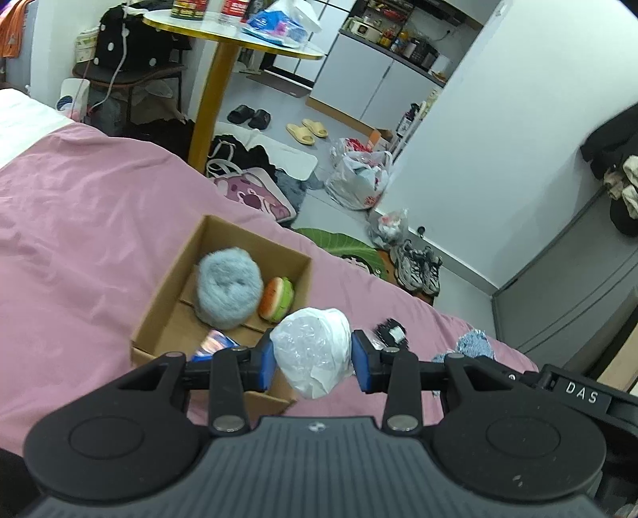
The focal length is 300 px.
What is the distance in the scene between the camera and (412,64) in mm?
1798

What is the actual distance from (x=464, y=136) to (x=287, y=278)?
1.151 metres

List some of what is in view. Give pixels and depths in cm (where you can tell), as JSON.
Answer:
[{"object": "blue packet", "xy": [213, 345]}, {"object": "fluffy grey-blue ball", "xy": [229, 291], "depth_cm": 31.7}, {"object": "crinkly clear-white plastic pouch", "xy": [315, 351]}, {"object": "pink bedspread", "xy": [80, 223], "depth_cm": 33.8}, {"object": "burger-shaped plush", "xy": [277, 299], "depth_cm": 35.8}]

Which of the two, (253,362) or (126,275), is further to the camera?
(126,275)

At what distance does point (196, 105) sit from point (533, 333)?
2.043m

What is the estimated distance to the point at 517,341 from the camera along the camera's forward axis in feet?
3.881

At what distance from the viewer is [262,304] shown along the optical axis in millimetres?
371

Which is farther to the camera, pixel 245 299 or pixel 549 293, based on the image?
pixel 549 293

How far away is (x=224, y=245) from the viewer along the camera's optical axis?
14.23 inches

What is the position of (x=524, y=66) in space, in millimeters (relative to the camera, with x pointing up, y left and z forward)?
(818, -857, 768)

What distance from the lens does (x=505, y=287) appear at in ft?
4.760

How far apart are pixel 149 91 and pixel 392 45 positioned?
6.414 ft

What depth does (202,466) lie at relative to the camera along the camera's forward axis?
4.5 centimetres

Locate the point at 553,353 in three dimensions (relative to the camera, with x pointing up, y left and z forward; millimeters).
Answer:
(-370, -1007, 913)

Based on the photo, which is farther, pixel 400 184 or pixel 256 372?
pixel 400 184

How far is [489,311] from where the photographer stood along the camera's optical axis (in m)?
1.431

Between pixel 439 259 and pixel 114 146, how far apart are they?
50.05 inches

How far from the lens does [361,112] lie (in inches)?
85.43
